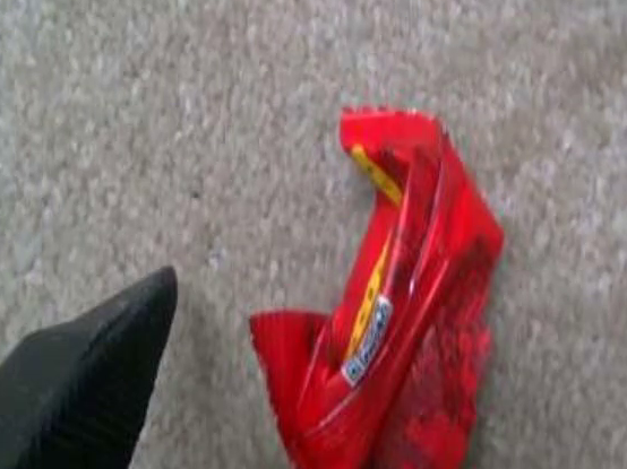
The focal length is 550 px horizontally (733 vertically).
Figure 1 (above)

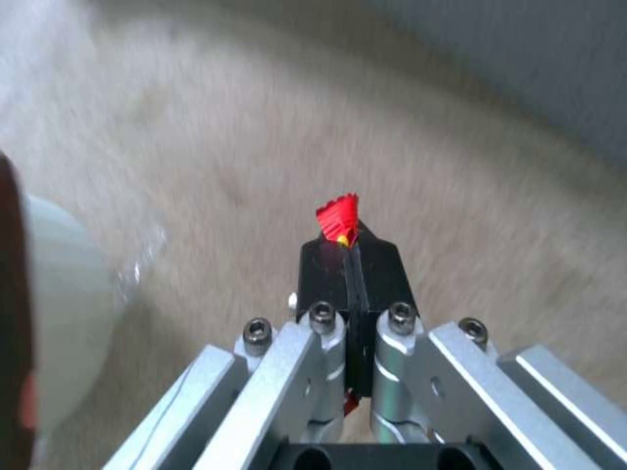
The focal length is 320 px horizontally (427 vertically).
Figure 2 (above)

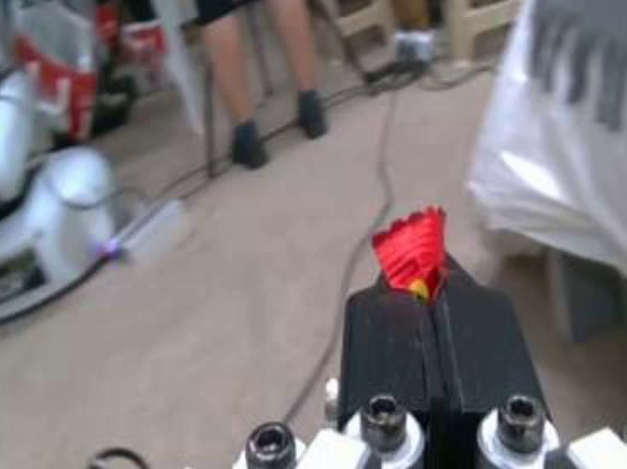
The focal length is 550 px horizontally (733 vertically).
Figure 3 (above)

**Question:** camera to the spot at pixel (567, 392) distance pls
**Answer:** 71.2 cm

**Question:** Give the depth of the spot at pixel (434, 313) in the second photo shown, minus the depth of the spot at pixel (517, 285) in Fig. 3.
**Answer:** -52.7 cm

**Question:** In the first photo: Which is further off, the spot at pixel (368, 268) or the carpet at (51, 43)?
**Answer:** the carpet at (51, 43)

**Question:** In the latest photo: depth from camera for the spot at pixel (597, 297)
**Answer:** 75.8 cm

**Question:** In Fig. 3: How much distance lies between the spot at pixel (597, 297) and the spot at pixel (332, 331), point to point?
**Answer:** 45.0 cm

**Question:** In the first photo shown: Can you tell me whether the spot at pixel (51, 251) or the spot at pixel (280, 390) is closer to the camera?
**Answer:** the spot at pixel (280, 390)

